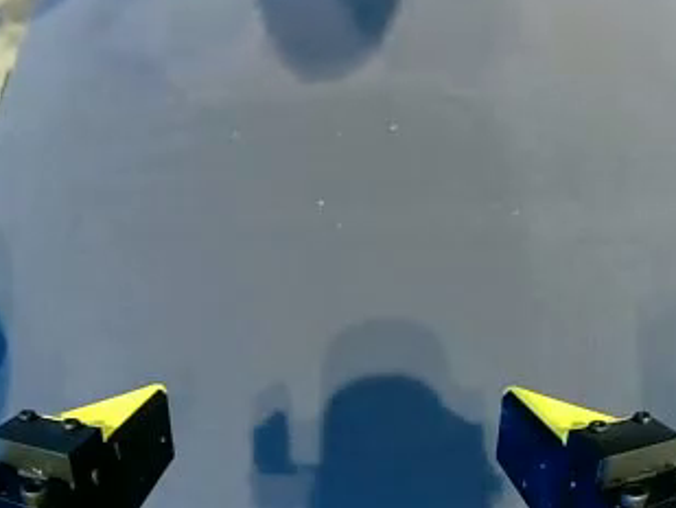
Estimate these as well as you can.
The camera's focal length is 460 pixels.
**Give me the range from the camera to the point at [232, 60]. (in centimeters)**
Its depth is about 31 cm.

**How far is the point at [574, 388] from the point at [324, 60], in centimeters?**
roughly 27 cm

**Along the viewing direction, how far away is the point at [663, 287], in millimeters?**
Around 238 mm.

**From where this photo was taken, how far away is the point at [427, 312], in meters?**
I'd say 0.25 m.

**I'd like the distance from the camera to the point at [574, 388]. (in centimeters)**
About 23 cm from the camera.

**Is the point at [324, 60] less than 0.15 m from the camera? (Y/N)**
N

